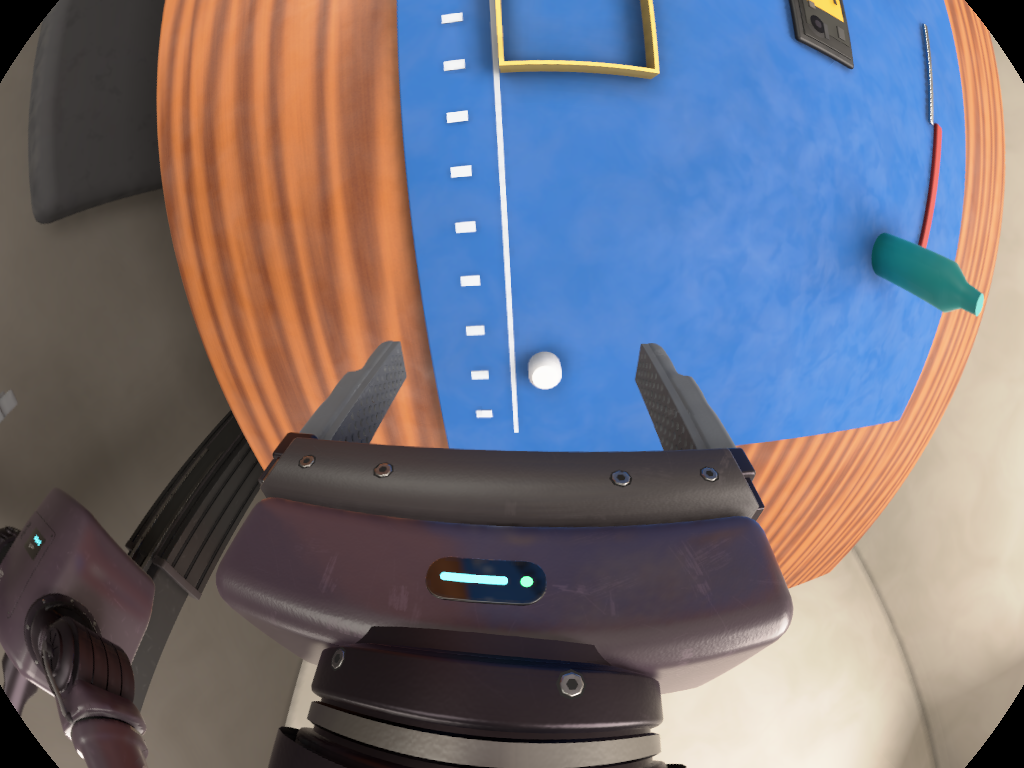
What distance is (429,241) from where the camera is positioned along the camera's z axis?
0.256 meters

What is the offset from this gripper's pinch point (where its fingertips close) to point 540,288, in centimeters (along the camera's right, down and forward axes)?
(1.9, -6.4, 11.2)

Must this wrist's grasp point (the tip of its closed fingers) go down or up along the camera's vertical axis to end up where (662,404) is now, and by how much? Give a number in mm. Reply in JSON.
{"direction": "down", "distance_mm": 19}

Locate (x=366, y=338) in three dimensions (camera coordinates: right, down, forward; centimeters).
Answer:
(-13.6, -4.2, 31.4)

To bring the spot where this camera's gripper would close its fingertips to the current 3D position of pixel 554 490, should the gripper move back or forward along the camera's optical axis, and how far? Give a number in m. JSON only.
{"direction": "back", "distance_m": 0.096}

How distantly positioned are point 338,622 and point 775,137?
1.230 feet

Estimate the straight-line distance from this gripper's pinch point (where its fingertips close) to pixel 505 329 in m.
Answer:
0.136

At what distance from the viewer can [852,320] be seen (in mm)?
268

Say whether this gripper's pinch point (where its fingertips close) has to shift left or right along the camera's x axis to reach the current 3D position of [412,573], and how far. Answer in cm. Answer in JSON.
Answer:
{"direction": "left", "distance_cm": 2.0}

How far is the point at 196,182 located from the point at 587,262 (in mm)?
394

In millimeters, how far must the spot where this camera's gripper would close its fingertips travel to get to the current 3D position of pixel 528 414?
182

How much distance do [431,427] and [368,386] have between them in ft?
0.804

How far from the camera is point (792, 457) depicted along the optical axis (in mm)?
392

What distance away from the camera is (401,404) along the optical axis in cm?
35.3

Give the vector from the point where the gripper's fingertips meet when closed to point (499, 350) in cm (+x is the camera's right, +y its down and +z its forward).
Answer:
(-1.4, -1.7, 14.2)

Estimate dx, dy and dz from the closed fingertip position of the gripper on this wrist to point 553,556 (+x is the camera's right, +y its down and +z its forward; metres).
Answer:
(0.004, 0.040, -0.109)

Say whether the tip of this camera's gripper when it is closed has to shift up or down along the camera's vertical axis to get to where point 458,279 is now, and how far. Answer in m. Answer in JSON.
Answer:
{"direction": "up", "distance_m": 0.071}

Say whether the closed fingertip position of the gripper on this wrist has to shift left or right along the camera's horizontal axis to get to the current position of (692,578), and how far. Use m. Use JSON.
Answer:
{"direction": "right", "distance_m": 0.026}

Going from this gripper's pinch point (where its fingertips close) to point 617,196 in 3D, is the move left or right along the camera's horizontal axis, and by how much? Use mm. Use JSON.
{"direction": "right", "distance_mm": 75}

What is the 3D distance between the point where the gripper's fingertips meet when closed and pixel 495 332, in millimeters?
138
